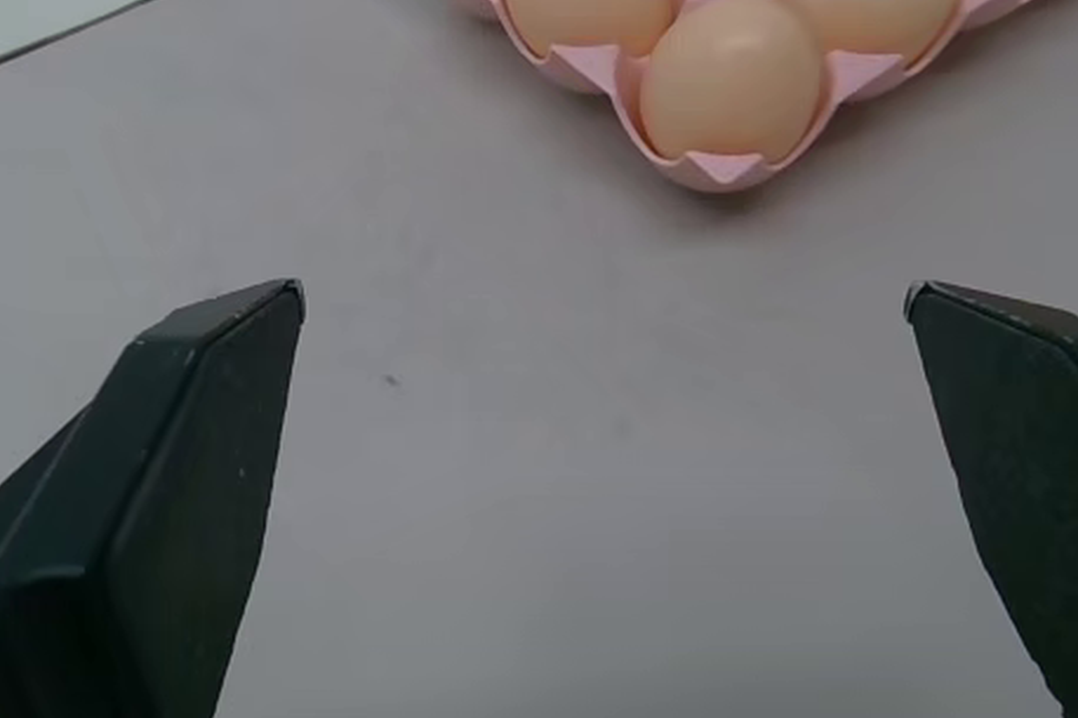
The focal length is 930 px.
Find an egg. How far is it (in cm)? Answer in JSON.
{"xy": [730, 85], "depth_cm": 20.1}
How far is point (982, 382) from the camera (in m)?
0.089
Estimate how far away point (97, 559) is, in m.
0.058
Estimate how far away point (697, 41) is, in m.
0.206
